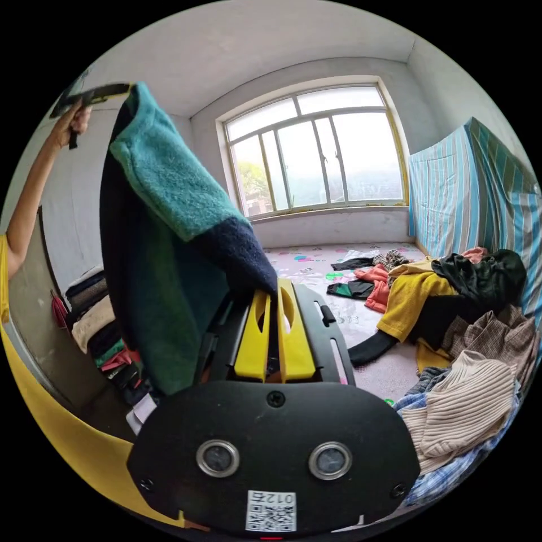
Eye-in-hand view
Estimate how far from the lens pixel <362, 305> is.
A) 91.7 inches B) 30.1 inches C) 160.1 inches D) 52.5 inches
B) 30.1 inches
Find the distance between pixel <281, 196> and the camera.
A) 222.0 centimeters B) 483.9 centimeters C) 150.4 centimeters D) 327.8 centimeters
A) 222.0 centimeters
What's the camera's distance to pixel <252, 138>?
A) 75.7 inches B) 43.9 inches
A) 75.7 inches
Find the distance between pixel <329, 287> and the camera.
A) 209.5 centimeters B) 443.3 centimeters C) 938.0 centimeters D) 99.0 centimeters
D) 99.0 centimeters
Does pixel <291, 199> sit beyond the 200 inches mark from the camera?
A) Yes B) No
B) No
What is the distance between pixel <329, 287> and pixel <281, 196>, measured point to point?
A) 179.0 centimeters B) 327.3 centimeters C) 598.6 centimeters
A) 179.0 centimeters
